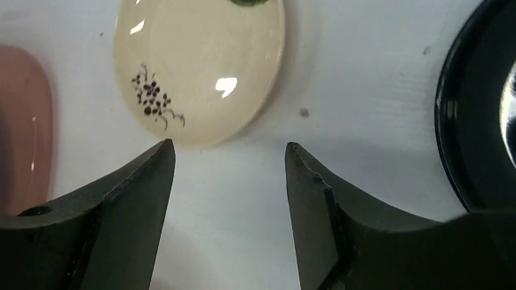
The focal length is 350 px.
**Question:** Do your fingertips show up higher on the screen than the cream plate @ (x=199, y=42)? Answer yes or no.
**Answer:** No.

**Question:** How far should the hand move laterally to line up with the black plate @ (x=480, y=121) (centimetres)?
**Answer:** 11.1 cm right, approximately.

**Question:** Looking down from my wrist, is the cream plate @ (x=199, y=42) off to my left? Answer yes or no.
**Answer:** Yes

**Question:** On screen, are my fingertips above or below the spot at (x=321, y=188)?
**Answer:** In the photo, the fingertips are above the spot at (x=321, y=188).

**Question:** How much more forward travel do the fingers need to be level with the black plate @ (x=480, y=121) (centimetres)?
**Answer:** I'd say 1.2 cm.

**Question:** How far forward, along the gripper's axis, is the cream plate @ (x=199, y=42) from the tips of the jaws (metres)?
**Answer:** Roughly 0.115 m ahead of the tips.

